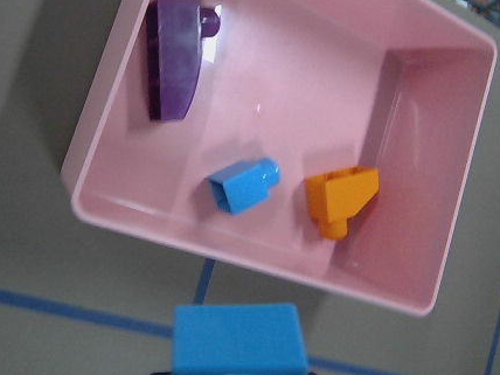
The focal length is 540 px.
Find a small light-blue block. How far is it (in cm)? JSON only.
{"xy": [222, 341], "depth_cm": 14.1}
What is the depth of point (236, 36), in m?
0.495
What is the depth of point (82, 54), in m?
0.439
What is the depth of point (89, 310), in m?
0.442
